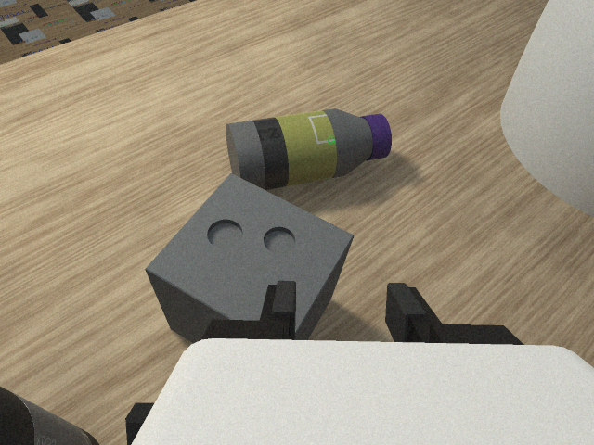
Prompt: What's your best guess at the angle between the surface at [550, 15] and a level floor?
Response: 87 deg

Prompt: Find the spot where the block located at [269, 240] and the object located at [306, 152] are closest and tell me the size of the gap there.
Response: 3 centimetres

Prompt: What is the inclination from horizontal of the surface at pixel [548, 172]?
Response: 82 deg

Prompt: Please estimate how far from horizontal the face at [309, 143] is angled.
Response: 35 deg

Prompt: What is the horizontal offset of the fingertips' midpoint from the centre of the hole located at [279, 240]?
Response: 4 centimetres

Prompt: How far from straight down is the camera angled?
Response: 35 deg

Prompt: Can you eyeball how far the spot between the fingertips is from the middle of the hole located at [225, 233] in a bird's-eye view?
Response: 6 centimetres

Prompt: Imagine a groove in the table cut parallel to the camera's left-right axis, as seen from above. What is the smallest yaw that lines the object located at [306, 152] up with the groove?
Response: 17 deg

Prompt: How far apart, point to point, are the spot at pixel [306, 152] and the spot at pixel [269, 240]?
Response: 9 centimetres

